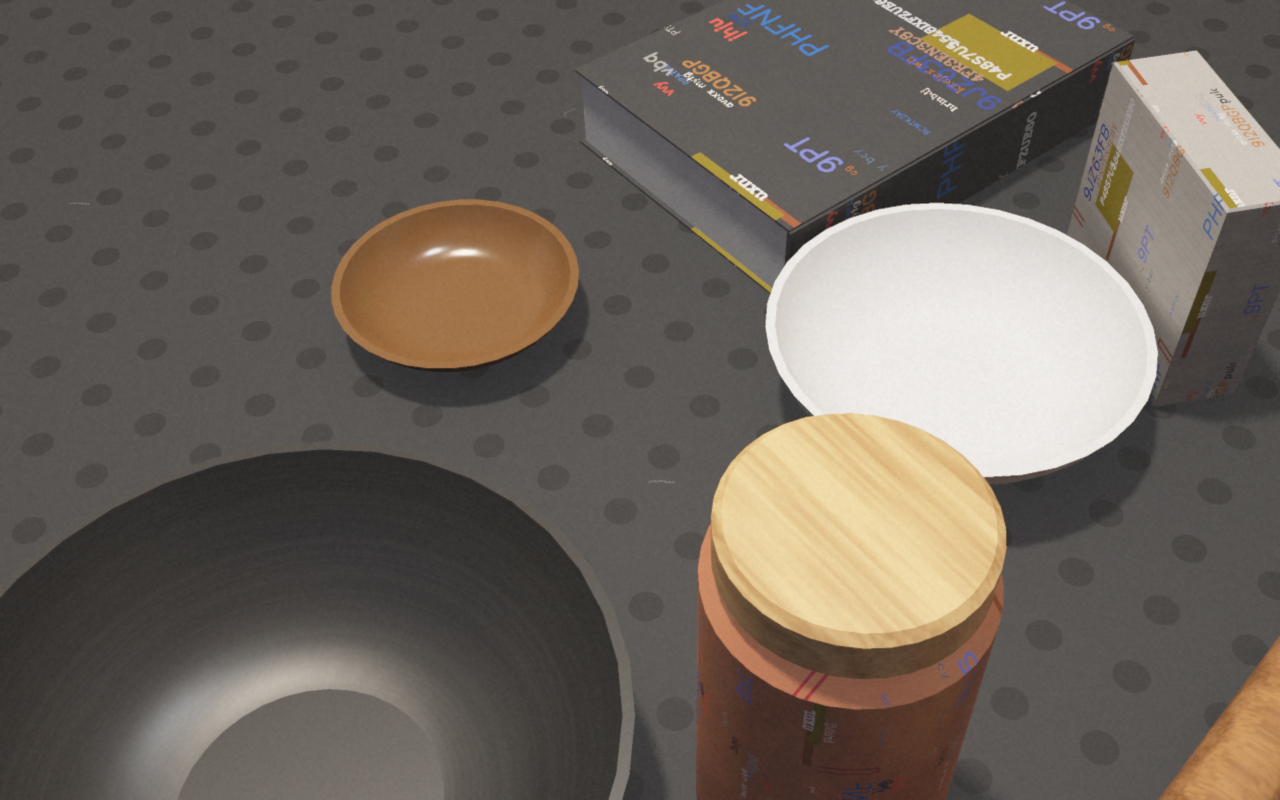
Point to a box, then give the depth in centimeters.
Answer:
[1185, 217], 41.6 centimeters

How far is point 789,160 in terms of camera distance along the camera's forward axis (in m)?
0.49

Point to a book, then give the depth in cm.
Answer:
[840,110], 51.4 cm

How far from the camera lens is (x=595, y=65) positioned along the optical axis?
538mm

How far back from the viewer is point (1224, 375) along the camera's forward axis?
0.45 metres

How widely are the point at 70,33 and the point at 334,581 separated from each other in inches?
14.33

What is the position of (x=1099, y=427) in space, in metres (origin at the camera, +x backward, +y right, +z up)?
(-0.426, 0.144, -0.009)

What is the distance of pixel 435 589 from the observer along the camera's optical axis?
1.286ft

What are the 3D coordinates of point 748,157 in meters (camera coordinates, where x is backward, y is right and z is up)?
(-0.496, 0.040, 0.088)

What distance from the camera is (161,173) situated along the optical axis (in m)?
0.56

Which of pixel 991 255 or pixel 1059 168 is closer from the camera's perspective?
pixel 991 255

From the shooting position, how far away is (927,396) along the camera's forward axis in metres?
0.46

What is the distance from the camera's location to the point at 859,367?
46.7cm

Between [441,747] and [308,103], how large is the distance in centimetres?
32.0

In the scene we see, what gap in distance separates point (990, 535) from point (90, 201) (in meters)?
0.41

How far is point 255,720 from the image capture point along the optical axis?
382mm

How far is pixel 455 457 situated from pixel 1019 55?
274 millimetres

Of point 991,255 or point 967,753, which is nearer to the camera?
point 967,753
